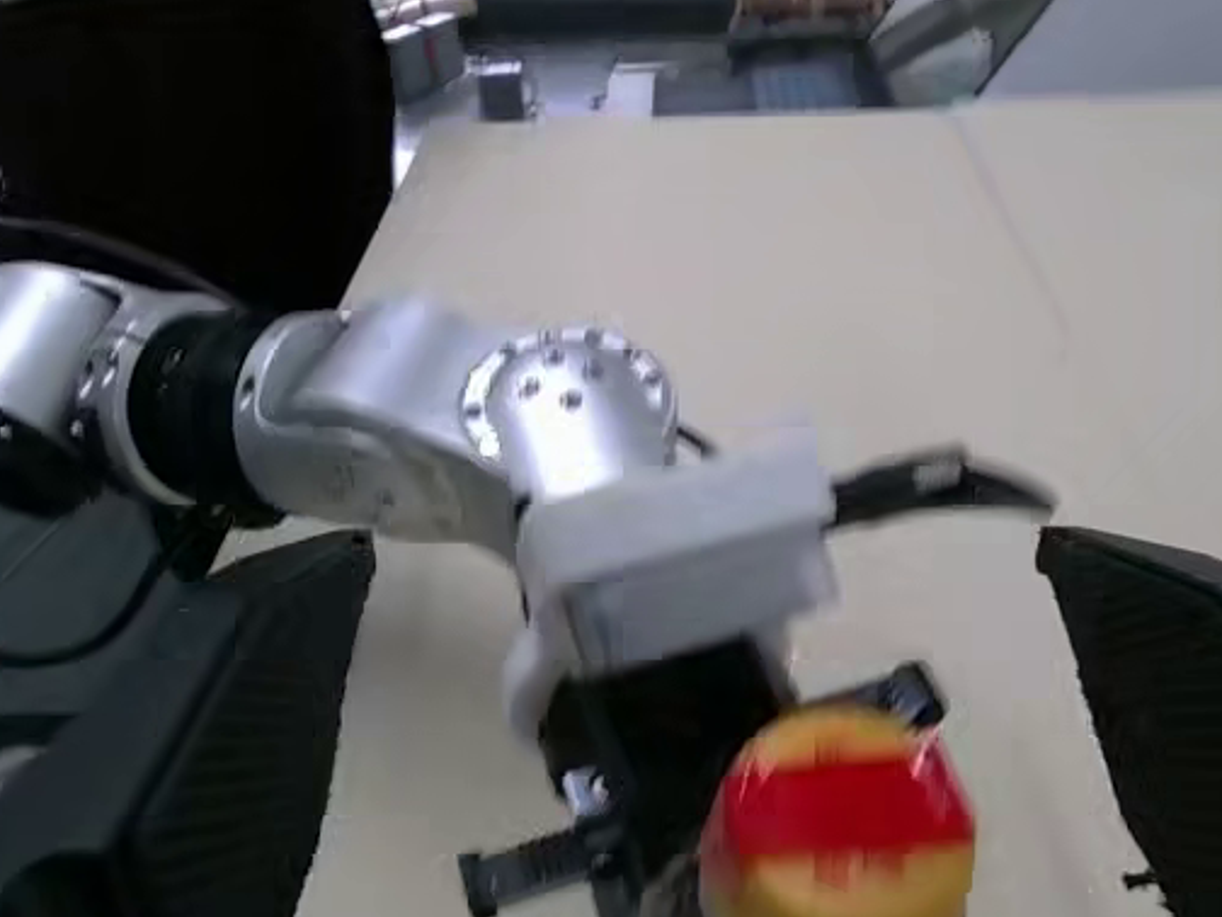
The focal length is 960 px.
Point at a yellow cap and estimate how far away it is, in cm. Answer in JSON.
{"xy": [835, 876], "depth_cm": 11.1}
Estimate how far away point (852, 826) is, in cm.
11.4
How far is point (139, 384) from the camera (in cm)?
27.8
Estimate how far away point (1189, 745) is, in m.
0.08
